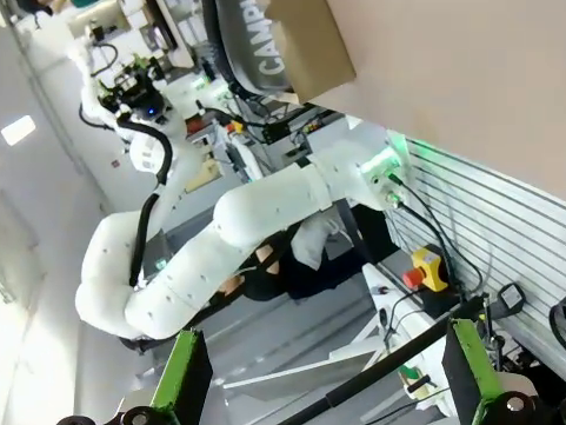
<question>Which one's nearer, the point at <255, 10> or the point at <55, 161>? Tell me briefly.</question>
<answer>It looks like the point at <255, 10> is nearer.</answer>
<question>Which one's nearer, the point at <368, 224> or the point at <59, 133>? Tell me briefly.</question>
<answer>It looks like the point at <368, 224> is nearer.</answer>
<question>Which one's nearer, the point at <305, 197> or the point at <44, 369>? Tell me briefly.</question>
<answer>It looks like the point at <305, 197> is nearer.</answer>
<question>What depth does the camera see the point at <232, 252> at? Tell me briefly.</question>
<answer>About 0.82 meters.</answer>
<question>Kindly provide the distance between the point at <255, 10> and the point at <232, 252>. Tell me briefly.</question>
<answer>About 0.45 meters apart.</answer>
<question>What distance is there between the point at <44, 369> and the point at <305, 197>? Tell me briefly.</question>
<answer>Best guess: 2.36 meters.</answer>
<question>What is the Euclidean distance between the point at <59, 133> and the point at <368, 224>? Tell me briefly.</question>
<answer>~4.58 meters</answer>
